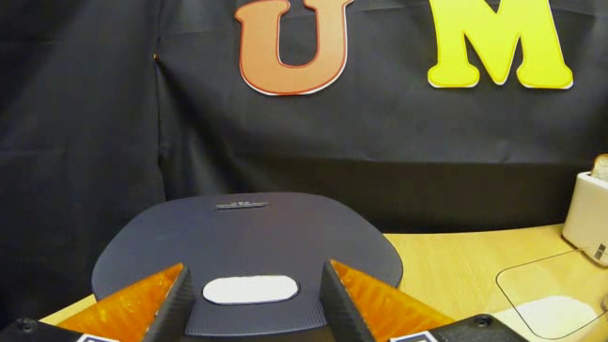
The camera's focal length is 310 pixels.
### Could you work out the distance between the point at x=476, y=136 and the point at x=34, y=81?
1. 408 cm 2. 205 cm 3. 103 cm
3

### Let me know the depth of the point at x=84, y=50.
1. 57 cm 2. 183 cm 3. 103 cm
1

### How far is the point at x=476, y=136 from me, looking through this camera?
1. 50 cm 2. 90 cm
1

